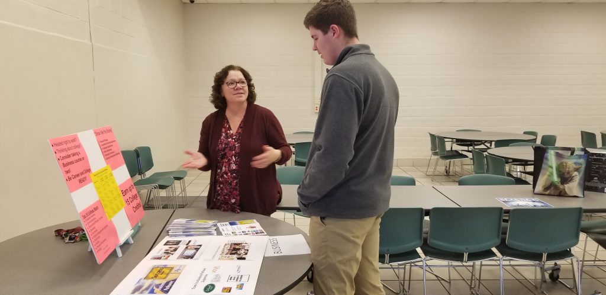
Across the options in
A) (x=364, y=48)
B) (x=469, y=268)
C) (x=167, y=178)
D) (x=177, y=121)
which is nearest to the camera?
(x=364, y=48)

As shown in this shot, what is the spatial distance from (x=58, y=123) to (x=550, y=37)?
8.91 m

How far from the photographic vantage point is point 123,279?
4.36 feet

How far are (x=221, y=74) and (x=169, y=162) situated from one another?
492cm

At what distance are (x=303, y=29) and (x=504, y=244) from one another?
632 cm

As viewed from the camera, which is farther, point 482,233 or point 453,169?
point 453,169

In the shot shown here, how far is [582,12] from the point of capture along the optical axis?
784cm

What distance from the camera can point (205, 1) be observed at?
7.65m

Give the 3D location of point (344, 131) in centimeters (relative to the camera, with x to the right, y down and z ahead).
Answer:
(15, -6, 136)

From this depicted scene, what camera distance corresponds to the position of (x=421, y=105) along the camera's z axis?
8.08 m

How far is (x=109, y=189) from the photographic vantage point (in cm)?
158

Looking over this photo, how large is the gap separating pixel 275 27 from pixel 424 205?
6.10 m

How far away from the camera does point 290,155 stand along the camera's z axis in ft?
7.30

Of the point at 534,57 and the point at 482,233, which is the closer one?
the point at 482,233

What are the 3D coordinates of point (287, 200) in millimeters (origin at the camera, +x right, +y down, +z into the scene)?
(-117, 394, 2793)

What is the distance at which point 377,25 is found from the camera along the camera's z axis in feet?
25.8

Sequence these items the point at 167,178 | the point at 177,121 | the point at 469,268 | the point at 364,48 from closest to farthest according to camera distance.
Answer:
the point at 364,48
the point at 469,268
the point at 167,178
the point at 177,121

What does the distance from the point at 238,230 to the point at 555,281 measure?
2.78 meters

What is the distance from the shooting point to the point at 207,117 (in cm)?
234

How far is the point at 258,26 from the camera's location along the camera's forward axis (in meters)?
7.88

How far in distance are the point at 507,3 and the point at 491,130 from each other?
2.65 m

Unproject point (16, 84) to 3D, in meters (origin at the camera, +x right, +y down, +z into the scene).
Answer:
(-2.22, -0.49, 2.91)

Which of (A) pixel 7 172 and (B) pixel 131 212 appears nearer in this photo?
(B) pixel 131 212
